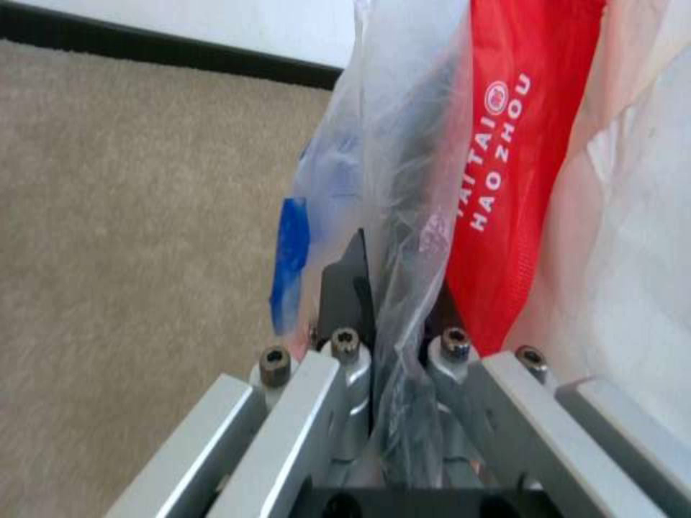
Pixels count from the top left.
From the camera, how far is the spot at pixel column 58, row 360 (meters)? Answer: Approximately 0.433 meters.
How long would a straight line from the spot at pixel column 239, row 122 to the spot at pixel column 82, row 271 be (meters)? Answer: About 0.350 meters.
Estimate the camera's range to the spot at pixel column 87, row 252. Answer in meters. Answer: Close to 0.497 meters.
